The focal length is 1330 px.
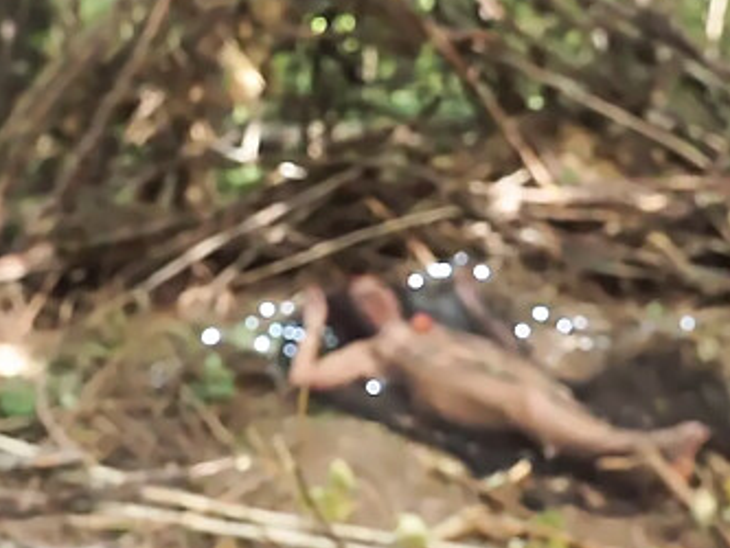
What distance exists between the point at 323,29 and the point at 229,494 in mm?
1554

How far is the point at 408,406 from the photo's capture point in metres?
2.71

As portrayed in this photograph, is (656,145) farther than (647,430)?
Yes

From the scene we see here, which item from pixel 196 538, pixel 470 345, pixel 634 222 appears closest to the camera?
pixel 196 538

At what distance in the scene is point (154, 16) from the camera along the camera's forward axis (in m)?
3.29

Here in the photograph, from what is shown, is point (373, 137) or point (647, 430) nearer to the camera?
point (647, 430)

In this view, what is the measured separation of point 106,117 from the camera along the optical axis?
3.33m

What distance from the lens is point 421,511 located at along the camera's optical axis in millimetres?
2459

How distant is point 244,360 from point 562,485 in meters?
0.82

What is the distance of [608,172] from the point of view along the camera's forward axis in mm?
3608

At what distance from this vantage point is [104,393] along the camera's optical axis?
2.84 m

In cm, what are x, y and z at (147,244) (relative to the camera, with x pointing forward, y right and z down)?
(340, -55, -8)

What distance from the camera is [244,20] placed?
11.3 ft

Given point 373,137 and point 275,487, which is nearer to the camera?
point 275,487

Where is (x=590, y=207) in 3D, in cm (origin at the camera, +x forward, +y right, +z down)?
(340, 58, -17)

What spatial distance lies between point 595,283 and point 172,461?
124cm

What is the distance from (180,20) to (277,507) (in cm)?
148

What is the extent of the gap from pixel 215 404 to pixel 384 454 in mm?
413

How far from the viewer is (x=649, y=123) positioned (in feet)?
11.8

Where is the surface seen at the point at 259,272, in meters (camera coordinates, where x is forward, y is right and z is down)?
(3.31, -0.26, 0.00)

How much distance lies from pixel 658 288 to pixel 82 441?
1492 mm

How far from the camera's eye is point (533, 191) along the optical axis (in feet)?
11.1

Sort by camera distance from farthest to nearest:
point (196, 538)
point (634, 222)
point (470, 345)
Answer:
point (634, 222) → point (470, 345) → point (196, 538)
